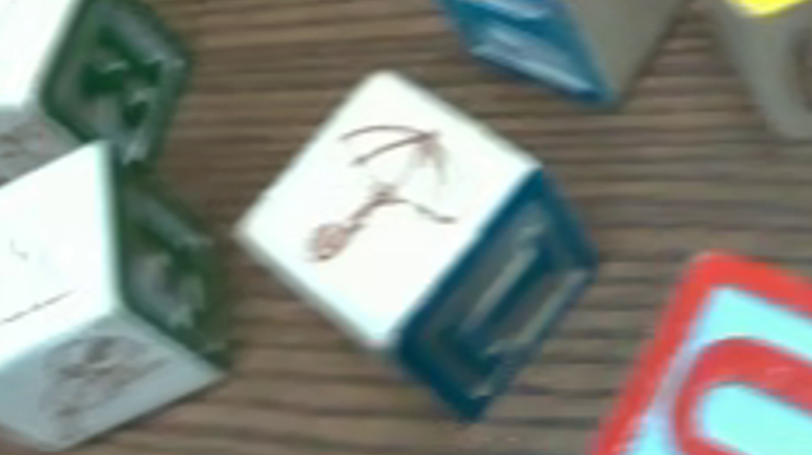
Q: With x increasing rightward in the image, would sorting the list [the blue block at 516,285, the red block at 771,453] by ascending x leave it unchanged?
A: yes
Q: If your gaze crosses the photo side to side and lands on the cube at 414,225 earlier than the pale block at 71,330, which edge is it heading toward, right or left?
A: left
Q: If a robot sorting these two by position mixed up its rule and ordered them right-to-left instead of left-to-right, which comes first, the cube at 414,225 or the red block at 771,453?
A: the red block
Q: In a y-up frame laid over the photo, is the y component of the offset vector from the pale block at 71,330 toward the cube at 414,225 positive or negative?
A: positive
